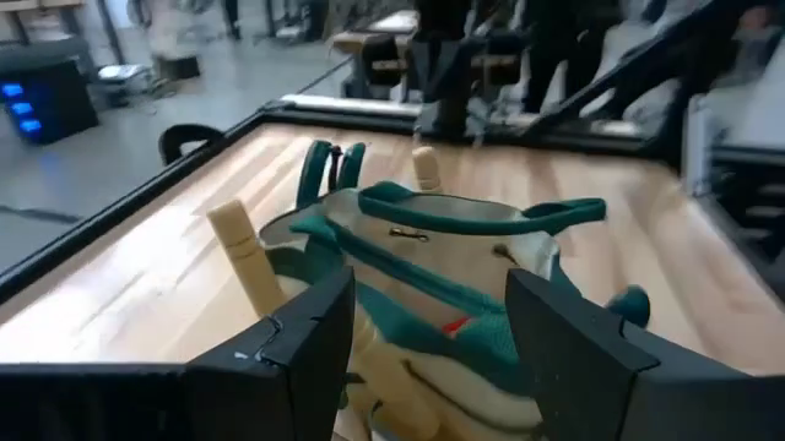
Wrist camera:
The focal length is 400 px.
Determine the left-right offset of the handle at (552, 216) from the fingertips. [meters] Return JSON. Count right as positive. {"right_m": 0.087}
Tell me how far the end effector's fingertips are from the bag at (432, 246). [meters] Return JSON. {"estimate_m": 0.139}
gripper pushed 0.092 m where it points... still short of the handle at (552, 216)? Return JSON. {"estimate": true}
